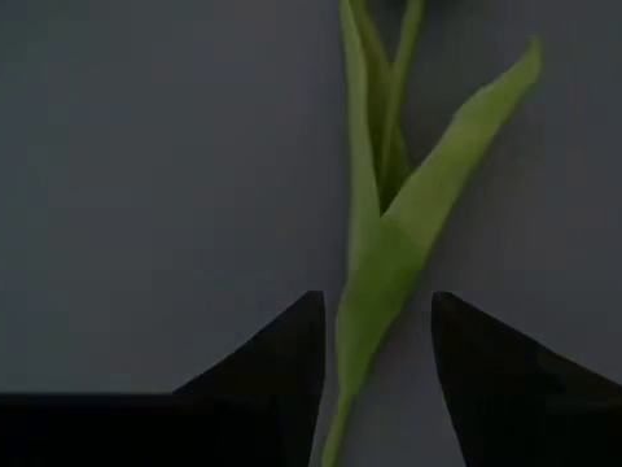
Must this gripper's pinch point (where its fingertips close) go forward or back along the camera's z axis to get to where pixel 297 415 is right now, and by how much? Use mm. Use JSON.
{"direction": "back", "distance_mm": 39}

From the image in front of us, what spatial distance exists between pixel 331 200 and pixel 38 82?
0.325ft

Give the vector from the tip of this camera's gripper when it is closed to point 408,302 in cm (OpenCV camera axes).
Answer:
(0.9, 0.1, 1.2)

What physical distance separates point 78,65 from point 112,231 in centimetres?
5.2

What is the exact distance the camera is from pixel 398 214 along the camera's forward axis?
0.102 m

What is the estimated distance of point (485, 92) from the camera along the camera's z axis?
0.103 metres

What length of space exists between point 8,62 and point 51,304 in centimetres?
7.7

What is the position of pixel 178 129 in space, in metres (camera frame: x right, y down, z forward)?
(-0.040, -0.031, 0.130)

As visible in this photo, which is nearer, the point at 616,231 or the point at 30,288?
the point at 616,231

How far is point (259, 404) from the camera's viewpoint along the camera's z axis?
51mm

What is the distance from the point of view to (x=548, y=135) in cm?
11.2

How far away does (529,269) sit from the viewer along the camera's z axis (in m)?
0.114

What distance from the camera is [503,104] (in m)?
0.103

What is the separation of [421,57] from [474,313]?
0.073 m

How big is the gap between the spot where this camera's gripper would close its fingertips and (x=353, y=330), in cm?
1.1

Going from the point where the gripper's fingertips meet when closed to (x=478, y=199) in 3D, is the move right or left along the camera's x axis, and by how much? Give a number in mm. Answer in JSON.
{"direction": "right", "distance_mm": 29}

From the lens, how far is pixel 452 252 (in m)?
0.118

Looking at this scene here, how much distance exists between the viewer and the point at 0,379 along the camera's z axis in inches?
5.66

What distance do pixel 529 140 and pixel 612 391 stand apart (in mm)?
76

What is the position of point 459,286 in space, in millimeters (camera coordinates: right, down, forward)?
(43, 15, 118)

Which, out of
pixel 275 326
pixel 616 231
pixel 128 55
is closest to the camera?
pixel 275 326

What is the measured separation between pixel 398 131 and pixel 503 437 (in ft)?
0.261

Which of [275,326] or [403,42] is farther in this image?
[403,42]

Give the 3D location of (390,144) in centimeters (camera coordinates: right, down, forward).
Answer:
(2.2, -2.4, 11.4)

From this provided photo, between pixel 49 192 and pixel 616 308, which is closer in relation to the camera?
pixel 616 308

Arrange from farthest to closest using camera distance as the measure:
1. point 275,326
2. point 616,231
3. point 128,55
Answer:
point 128,55 → point 616,231 → point 275,326

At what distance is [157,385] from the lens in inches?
5.30
